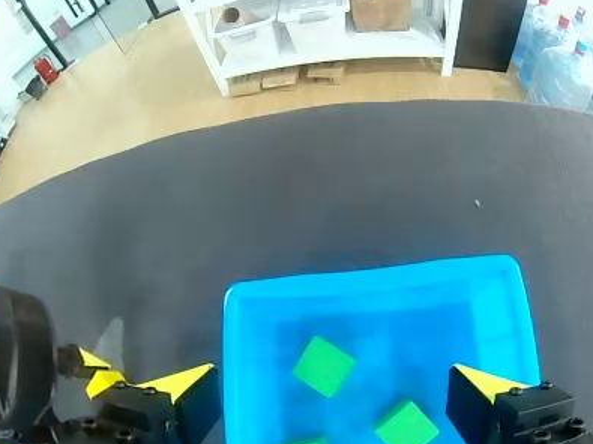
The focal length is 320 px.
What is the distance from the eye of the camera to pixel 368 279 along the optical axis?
0.534 ft

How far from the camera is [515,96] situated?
1.123m

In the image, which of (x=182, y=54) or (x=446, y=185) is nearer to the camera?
(x=446, y=185)

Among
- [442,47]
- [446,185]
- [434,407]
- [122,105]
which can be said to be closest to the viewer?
[434,407]

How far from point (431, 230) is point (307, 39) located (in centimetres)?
127.7

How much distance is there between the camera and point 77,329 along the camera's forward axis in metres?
0.283

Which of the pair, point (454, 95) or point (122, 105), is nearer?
point (454, 95)

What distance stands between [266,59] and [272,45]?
7.9cm

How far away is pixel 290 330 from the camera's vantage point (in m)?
0.225

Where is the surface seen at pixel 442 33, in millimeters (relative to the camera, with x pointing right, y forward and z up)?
(646, 1220, 940)

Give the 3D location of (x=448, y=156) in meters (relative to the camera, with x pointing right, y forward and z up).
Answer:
(0.136, 0.265, 0.064)

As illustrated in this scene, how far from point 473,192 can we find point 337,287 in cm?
16.4

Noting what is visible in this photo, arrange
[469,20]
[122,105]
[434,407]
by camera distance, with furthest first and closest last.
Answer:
1. [122,105]
2. [469,20]
3. [434,407]

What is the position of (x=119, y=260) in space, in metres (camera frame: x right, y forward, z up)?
(-0.194, 0.305, -0.035)

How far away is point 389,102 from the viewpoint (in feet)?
1.015

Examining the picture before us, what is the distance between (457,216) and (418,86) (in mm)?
1264

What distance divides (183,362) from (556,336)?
12.05 inches

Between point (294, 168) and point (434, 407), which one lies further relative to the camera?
point (294, 168)

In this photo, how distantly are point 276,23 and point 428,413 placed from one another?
1.482 meters

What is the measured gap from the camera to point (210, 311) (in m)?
0.252

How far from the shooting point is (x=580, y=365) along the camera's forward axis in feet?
0.506

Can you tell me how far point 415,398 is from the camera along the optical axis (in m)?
0.182

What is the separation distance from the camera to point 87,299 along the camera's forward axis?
29.6 centimetres
